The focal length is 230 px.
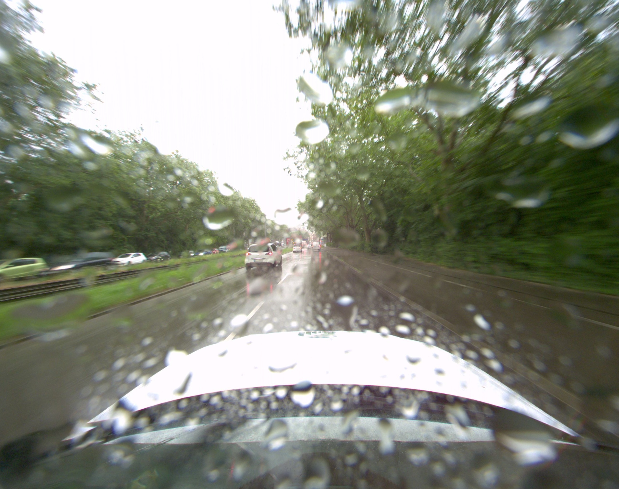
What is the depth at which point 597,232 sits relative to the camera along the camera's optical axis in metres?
5.37

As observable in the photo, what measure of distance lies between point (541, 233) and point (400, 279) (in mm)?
4302

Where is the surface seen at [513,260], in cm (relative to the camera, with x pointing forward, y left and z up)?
(784, -674, -57)

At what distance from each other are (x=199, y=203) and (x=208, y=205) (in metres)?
3.23

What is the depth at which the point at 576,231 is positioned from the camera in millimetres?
5794

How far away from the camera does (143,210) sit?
3795 centimetres

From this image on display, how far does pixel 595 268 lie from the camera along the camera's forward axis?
5.39 m

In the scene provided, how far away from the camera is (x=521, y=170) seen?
7.63 metres

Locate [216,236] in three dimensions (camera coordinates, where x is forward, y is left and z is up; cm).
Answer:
(6859, 2875, 177)

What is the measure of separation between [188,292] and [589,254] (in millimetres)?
12555

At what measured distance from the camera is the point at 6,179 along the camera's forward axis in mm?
19088

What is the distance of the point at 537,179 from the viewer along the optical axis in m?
6.53

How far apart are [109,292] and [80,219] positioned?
27.1 meters

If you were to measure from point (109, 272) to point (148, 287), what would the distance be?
37.0 ft

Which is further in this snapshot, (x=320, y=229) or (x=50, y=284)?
(x=320, y=229)

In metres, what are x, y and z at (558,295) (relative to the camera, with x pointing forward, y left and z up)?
(5.27, -5.56, -1.17)

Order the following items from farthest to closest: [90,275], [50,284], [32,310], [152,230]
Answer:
[152,230] > [90,275] > [50,284] > [32,310]

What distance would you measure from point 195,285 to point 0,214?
1012 inches

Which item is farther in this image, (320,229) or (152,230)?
(320,229)

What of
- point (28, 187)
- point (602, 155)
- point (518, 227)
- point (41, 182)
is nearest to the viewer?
point (602, 155)

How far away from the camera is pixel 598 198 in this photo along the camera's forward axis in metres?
5.45

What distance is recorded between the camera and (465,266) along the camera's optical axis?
9970 millimetres

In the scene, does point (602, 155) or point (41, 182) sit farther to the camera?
point (41, 182)
